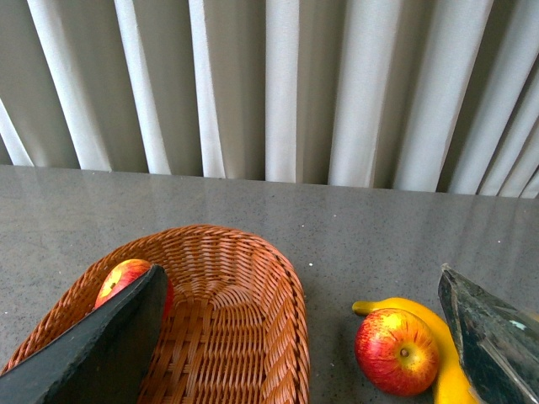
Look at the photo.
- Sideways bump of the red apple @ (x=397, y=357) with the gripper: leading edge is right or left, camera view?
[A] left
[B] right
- B
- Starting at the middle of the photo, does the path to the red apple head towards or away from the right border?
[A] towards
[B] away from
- A
